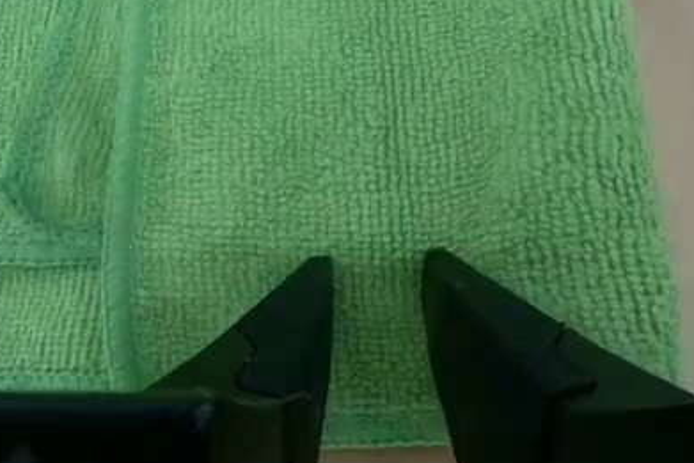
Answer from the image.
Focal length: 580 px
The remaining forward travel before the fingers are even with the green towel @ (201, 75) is 35 millimeters.
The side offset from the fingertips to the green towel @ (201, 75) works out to 37 millimeters left.
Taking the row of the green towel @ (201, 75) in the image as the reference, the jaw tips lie below it.
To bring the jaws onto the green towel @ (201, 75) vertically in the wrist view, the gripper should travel 35 millimeters up.
